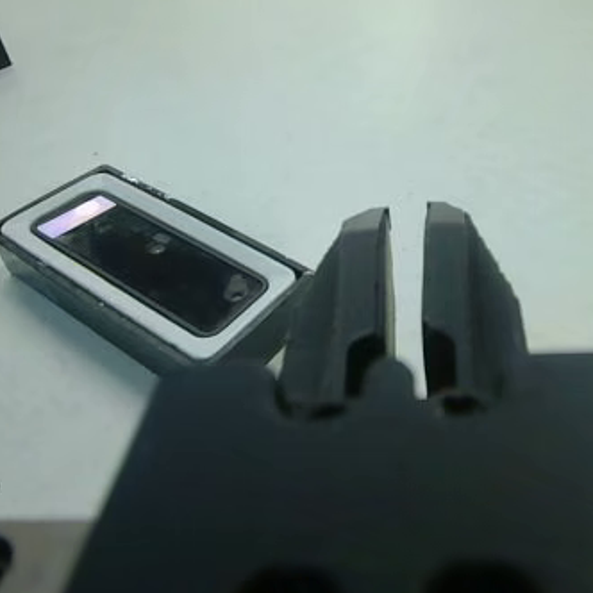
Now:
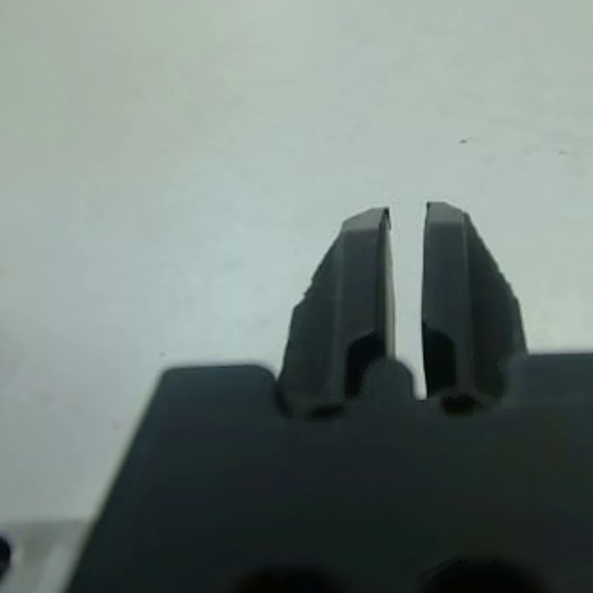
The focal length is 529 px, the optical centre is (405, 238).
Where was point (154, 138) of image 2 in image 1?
[445, 201]
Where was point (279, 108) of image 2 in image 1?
[552, 195]
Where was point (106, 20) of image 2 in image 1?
[381, 80]
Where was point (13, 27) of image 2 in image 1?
[303, 70]
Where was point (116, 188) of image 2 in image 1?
[421, 242]
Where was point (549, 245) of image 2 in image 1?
out of view
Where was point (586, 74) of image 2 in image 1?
out of view
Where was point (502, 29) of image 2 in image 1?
out of view
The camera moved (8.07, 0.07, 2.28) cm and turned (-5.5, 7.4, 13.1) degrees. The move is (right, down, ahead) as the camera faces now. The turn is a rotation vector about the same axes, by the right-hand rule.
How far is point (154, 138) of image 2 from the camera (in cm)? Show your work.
In image 1: (445, 201)
Lens distortion: small
Without the rotation = (445, 201) rotated by (5.5, -7.4, -13.1) degrees = (362, 149)
Disparity in x = 362 − 154 = 208 px
Pixels from centre = 362 − 405 = -43 px
Depth = (focal length × move right − pixels from centre × move ahead) ÷ disparity = (529 × 8.07 − (-43) × 2.28) ÷ 208 = (4269.03 − (-98.04)) ÷ 208 = 4367.07 ÷ 208 = 21.0 cm
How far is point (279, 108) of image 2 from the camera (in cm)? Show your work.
In image 1: (552, 195)
Lens distortion: small
Without the rotation = (552, 195) rotated by (5.5, -7.4, -13.1) degrees = (464, 121)
Disparity in x = 464 − 279 = 185 px
Pixels from centre = 464 − 405 = 59 px
Depth = (focal length × move right − pixels from centre × move ahead) ÷ disparity = (529 × 8.07 − 59 × 2.28) ÷ 185 = (4269.03 − 134.52) ÷ 185 = 4134.51 ÷ 185 = 22.3 cm
